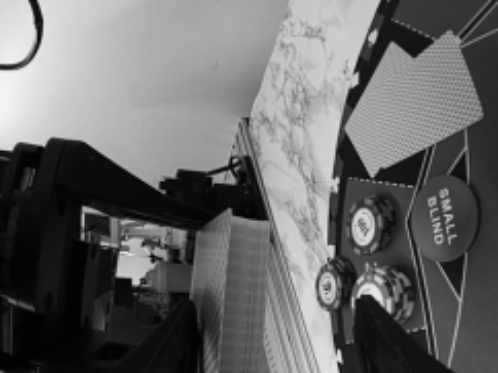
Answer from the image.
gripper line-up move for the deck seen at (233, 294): left by 12 mm; up by 20 mm
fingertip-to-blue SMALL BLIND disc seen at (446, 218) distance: 109 mm
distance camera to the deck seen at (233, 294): 78 mm
